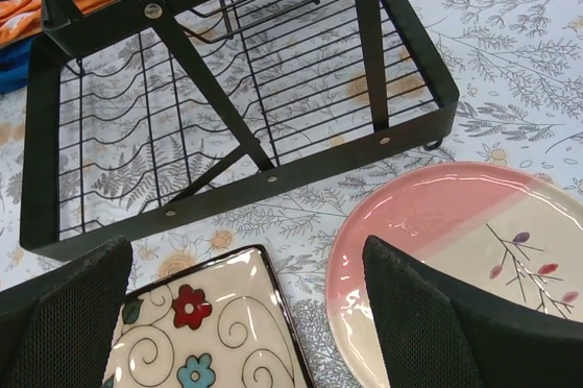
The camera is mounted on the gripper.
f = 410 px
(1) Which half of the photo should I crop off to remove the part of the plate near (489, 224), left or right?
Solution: Right.
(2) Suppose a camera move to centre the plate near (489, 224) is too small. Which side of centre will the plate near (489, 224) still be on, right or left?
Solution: Right.
